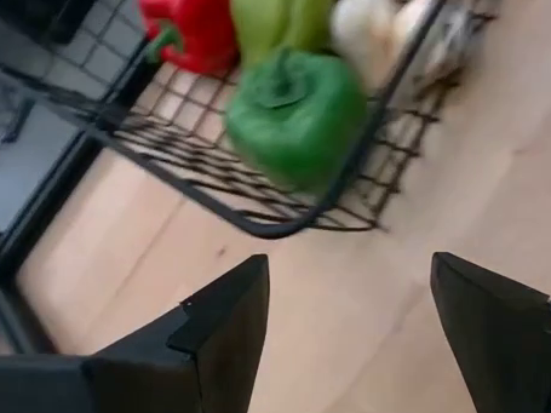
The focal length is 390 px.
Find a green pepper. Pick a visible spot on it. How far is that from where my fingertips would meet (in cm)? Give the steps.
Where the fingertips would meet: pixel (348, 275), depth ≈ 11.0 cm
Green pepper: pixel (297, 105), depth ≈ 19.7 cm
Ahead = object depth - fingertip depth = 19.7 - 11.0 = 8.7 cm
Right of the fingertips ≈ -1.8 cm
Down from the fingertips ≈ -7.0 cm
Distance = sqrt(ahead^2 + right^2 + down^2) = sqrt(8.7^2 + (-1.8)^2 + (-7.0)^2) = 11.3 cm
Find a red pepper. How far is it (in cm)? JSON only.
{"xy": [185, 10], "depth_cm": 26.6}
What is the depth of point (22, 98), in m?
2.08
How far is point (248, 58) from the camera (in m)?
0.25
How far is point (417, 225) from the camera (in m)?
0.23
